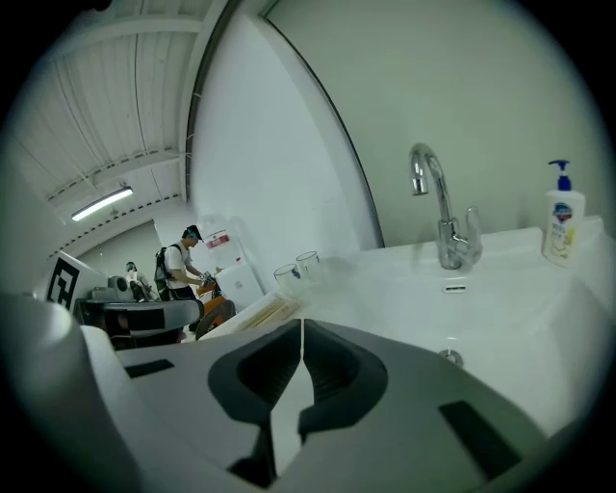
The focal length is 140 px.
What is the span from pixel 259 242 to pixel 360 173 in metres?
0.736

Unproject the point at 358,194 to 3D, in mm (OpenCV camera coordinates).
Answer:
(190, -191, 491)

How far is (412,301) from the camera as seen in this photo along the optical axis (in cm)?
27.8

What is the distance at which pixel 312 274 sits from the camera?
480 millimetres

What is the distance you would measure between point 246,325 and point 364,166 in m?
0.651

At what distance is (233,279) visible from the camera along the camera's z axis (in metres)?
1.088

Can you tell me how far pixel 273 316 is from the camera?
362 mm

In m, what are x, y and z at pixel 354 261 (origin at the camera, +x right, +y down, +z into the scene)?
(0.163, 0.045, 0.470)

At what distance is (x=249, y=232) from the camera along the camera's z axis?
101.7 cm

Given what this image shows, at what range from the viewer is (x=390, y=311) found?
31.4 cm

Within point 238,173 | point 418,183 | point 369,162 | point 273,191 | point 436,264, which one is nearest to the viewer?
point 418,183

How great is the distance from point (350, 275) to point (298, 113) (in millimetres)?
587

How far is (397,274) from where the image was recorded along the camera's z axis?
337 mm

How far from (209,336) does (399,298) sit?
0.505 metres

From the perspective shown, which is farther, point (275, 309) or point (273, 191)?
point (273, 191)

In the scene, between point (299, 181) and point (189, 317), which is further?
point (299, 181)

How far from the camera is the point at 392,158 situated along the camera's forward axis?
408 mm

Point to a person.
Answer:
(182, 265)
